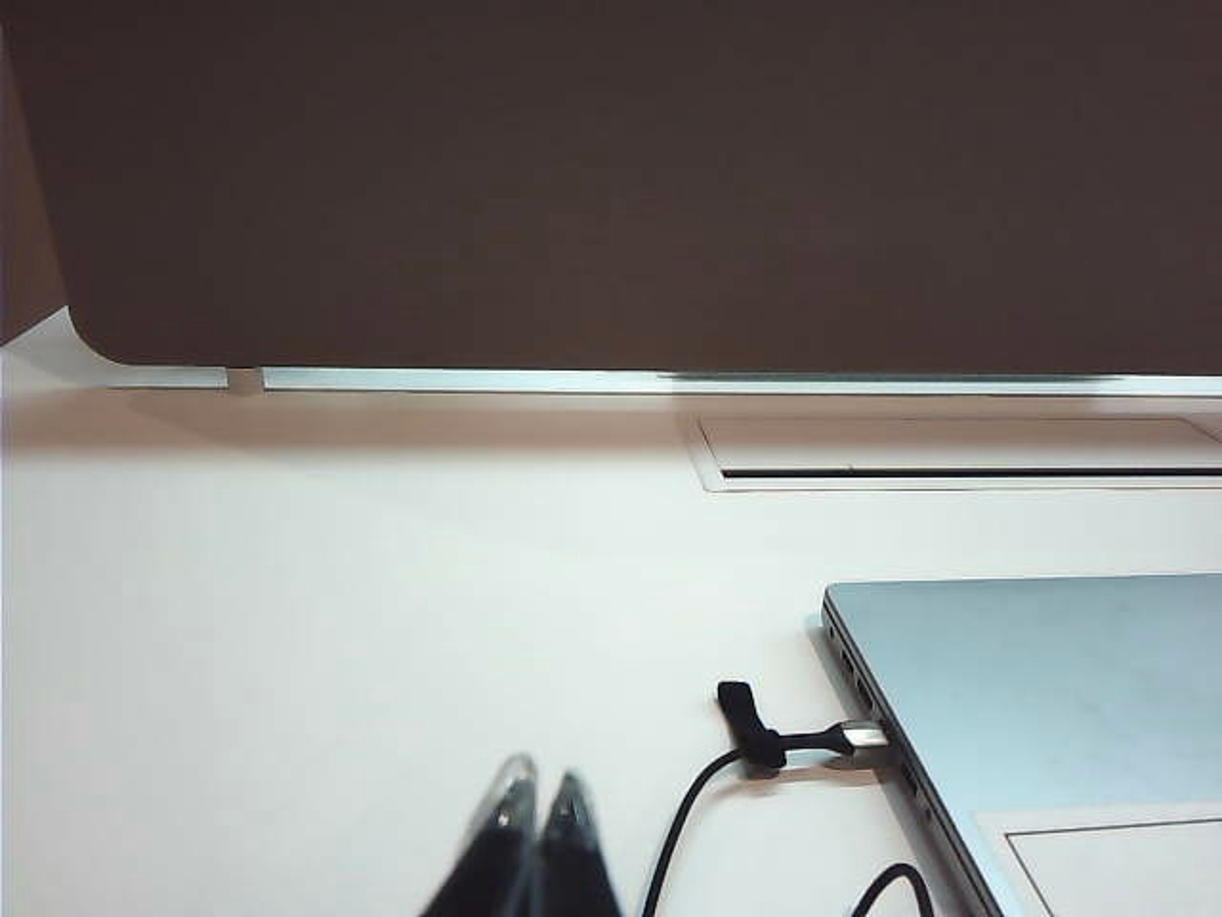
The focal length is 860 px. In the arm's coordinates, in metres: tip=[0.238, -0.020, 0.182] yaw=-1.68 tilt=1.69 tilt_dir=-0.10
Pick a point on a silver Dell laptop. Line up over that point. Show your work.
Silver Dell laptop: pixel (1051, 707)
Going straight down, the gripper lands: below the picture
Error right in the picture ≈ 0.171 m
Error up in the picture ≈ 0.196 m
Picture right, in the arm's axes = (cos(yaw), sin(yaw)) = (cos(-1.68), sin(-1.68)) = (-0.109, -0.994)
Picture up, in the arm's axes = (-sin(yaw), cos(yaw)) = (0.994, -0.109)
Move = error right × picture right + error up × picture up = 0.171 × (-0.109, -0.994) + 0.196 × (0.994, -0.109) = (0.176, -0.191) m
New position = tip + move = (0.238, -0.020) + (0.176, -0.191) = (0.414, -0.211) m
Length of the move = √(0.176² + (-0.191)²) = 0.260 m
Lined up before the move (within 0.02 m)? 0.260 ≥ 0.02, so no
